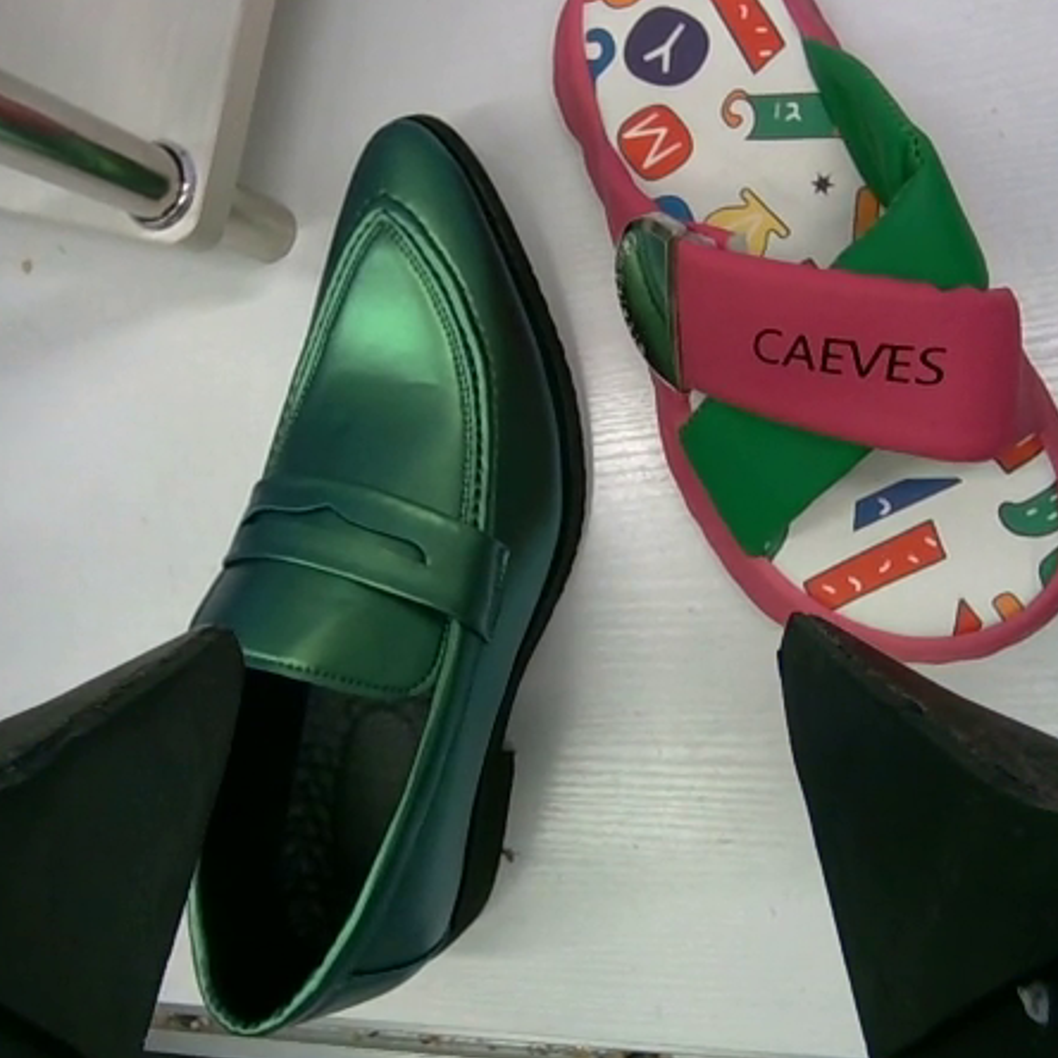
Input: How far should the jaws open to grab the glossy dark green loafer @ (406, 542)? (Unit: cm) Leave out the unit.
Output: 10.7
Input: Length of the glossy dark green loafer @ (406, 542)? (Unit: cm) Leave out the unit.
Output: 27.2
Input: What is the true 3D distance from the glossy dark green loafer @ (406, 542) to the flip-flop @ (813, 315)? (Unit: cm) Leave out the unit.
Output: 13.7
Input: From the camera's point of view, is the glossy dark green loafer @ (406, 542) or the flip-flop @ (813, 315) farther away?
Output: glossy dark green loafer
